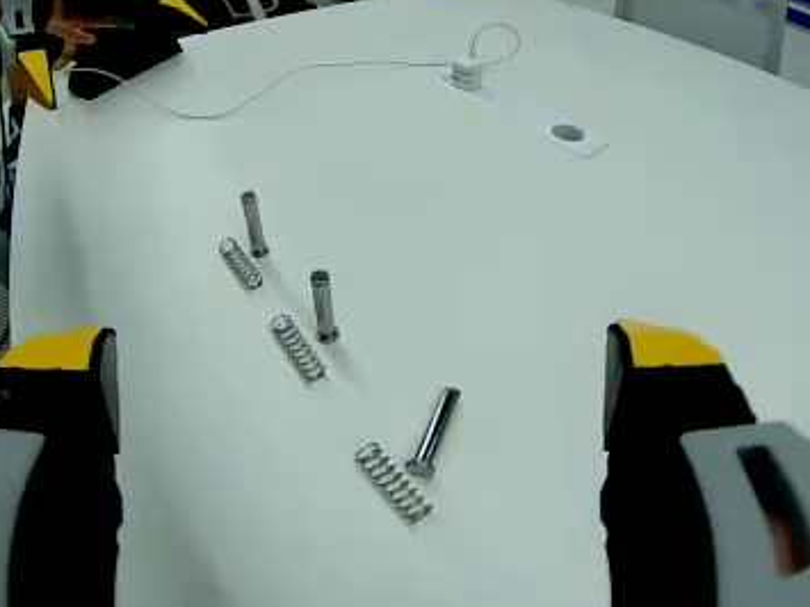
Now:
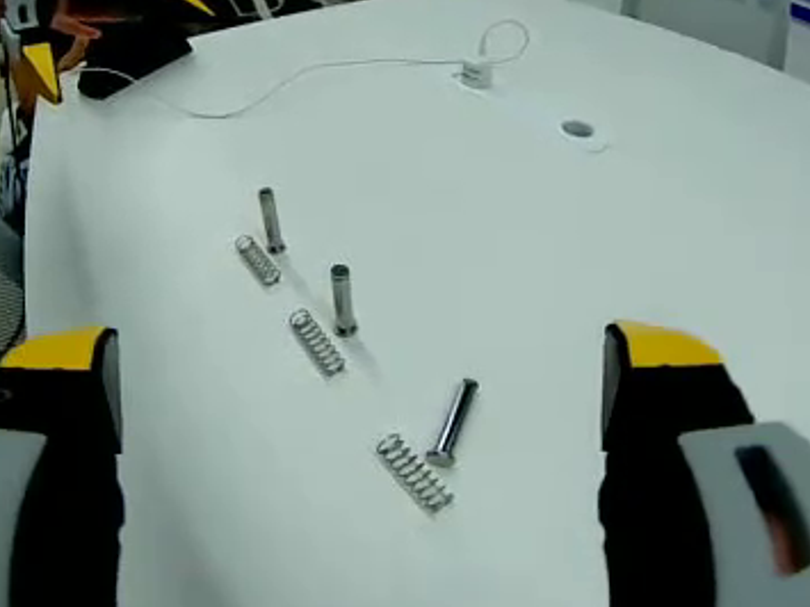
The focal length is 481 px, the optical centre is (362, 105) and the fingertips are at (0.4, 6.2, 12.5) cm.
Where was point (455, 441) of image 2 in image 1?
[435, 451]
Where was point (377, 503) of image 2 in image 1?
[358, 512]
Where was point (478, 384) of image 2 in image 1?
[459, 393]
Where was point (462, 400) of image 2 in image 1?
[443, 409]
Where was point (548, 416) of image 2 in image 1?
[533, 424]
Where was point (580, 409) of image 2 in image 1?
[567, 417]
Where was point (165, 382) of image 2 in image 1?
[161, 382]
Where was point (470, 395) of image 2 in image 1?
[452, 404]
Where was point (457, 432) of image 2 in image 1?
[437, 441]
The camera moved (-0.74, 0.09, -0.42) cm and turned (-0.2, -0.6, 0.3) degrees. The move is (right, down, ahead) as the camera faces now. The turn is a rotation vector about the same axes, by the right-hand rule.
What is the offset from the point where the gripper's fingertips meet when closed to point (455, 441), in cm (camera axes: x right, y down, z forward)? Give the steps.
Match in image 1: (435, 451)
Lens distortion: too large to triangulate
Estimated depth ≈ 21.6 cm
Right of the camera ≈ 5.2 cm
Down from the camera ≈ 18.7 cm
From the fingertips = (right, down, depth) - fingertips = (5.2, 18.7, 21.6) - (0.4, 6.2, 12.5) = (4.8, 12.5, 9.1) cm
If I closed now, would that point be between the fingertips? no
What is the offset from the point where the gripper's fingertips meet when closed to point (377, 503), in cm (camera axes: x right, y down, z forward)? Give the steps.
Match in image 1: (358, 512)
Lens distortion: too large to triangulate
Estimated depth ≈ 18.7 cm
Right of the camera ≈ 0.8 cm
Down from the camera ≈ 20.7 cm
From the fingertips = (right, down, depth) - fingertips = (0.8, 20.7, 18.7) - (0.4, 6.2, 12.5) = (0.4, 14.5, 6.2) cm
If I closed now, would that point be between the fingertips? no
